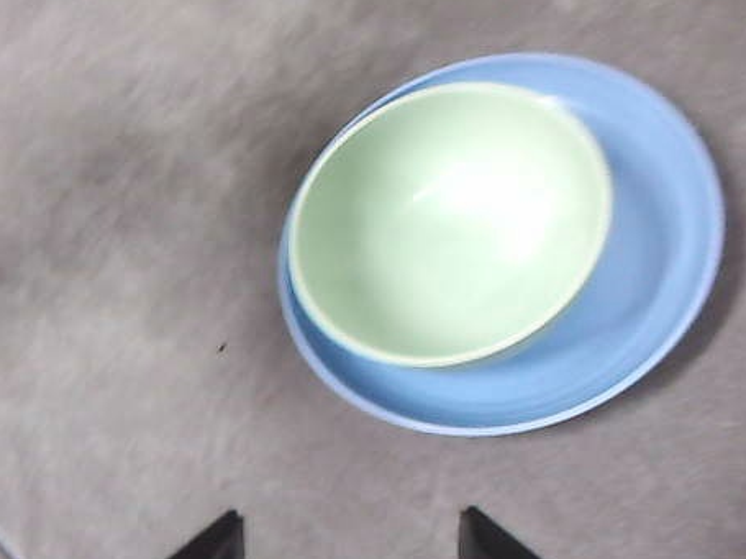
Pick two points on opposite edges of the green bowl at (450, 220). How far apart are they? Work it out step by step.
True span ≈ 13.7 cm
Edges: (301, 299), (599, 150)
Apparent span = √((599 − 301)² + (299 − 150)²) = 333 px
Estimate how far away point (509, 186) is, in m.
0.356
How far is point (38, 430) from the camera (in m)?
0.410
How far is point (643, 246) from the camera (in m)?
0.330
